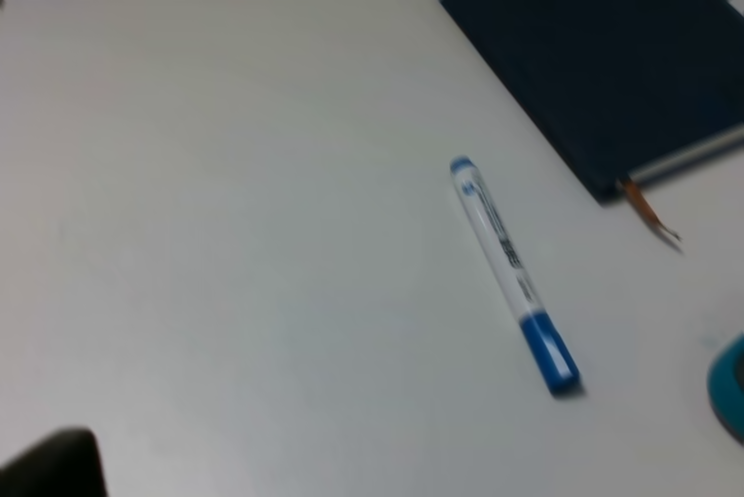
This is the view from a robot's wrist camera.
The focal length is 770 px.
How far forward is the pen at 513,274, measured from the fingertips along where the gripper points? 261 mm.
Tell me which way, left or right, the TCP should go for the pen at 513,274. Right.
